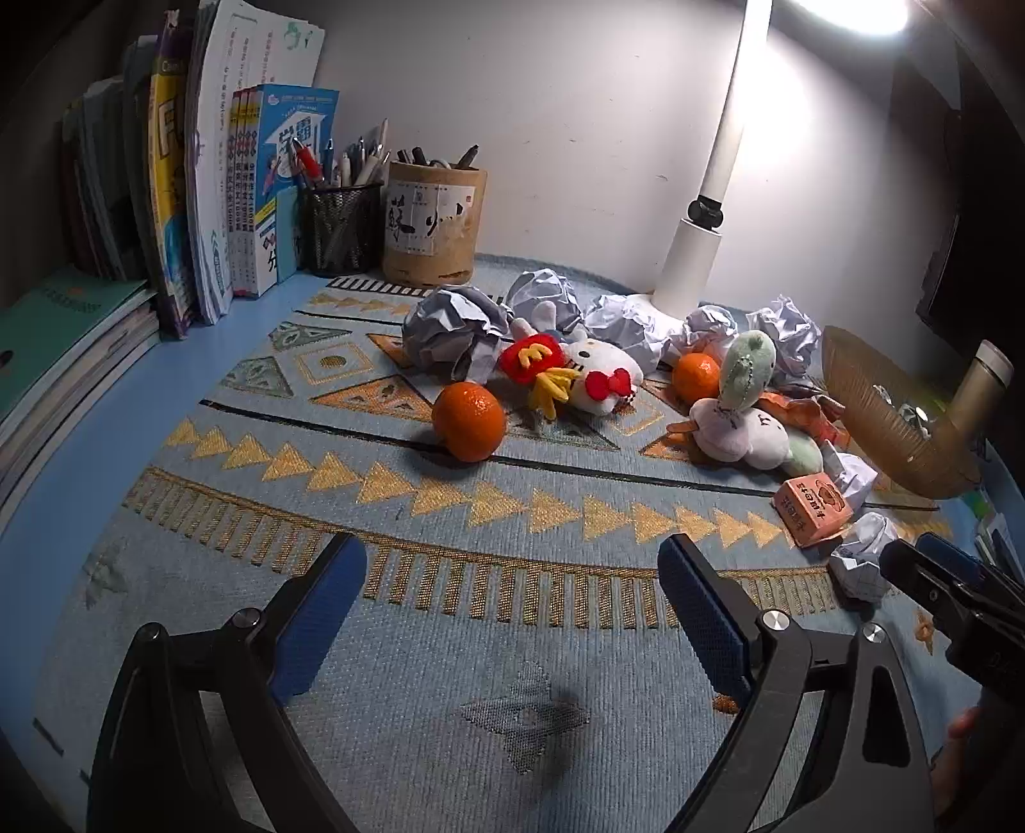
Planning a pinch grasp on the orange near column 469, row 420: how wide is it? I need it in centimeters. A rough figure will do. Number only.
4

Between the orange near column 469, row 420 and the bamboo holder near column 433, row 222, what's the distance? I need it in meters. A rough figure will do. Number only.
0.23

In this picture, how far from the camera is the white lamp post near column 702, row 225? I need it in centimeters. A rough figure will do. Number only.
31

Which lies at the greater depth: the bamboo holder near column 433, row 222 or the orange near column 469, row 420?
bamboo holder

